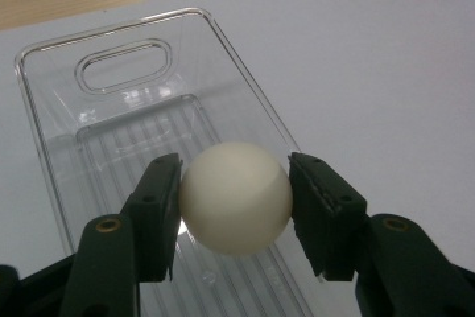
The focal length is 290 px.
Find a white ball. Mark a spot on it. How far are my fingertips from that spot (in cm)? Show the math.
Where the fingertips would meet: pixel (231, 177), depth ≈ 11.4 cm
White ball: pixel (235, 186), depth ≈ 8.4 cm
Ahead = object depth - fingertip depth = 8.4 - 11.4 = -3.0 cm
Right of the fingertips ≈ -0.1 cm
Down from the fingertips ≈ 0.1 cm
Total distance = √(ahead² + right² + down²) = √((-3.0)² + (-0.1)² + 0.1²) = 3.0 cm
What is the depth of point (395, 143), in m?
0.220
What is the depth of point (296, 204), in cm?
9.1
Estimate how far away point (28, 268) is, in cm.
16.3
